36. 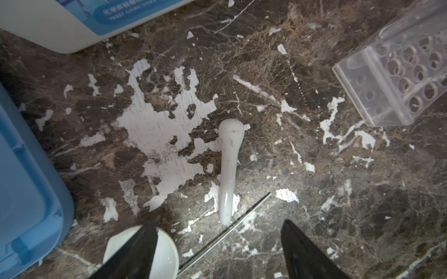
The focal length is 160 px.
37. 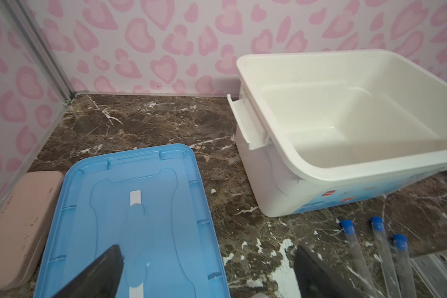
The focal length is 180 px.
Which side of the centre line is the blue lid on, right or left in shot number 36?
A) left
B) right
A
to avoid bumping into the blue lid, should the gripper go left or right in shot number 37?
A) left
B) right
B
